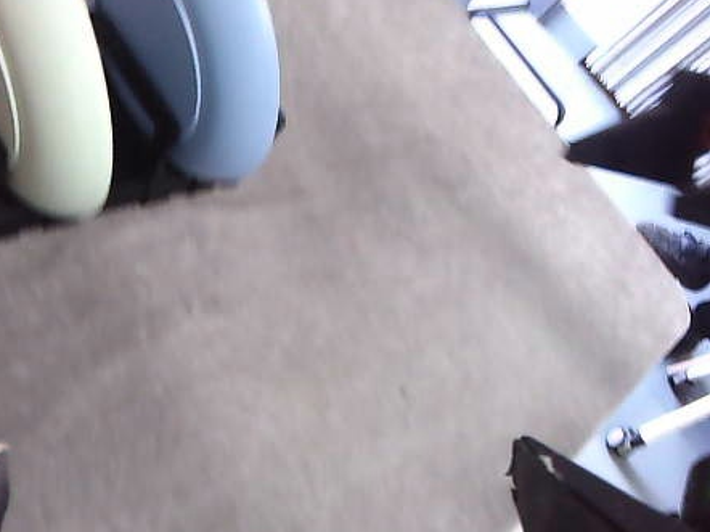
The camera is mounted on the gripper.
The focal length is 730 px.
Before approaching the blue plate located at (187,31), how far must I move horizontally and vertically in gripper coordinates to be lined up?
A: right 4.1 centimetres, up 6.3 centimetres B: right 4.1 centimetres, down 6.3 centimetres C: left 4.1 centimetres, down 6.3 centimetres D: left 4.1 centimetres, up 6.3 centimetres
D
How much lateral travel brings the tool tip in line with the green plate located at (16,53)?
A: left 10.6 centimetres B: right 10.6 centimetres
A
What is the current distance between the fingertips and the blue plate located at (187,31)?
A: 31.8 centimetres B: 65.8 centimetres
A
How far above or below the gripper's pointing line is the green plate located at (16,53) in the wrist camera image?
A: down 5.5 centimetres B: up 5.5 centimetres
B
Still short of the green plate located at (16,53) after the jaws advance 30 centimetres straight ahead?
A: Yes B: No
B
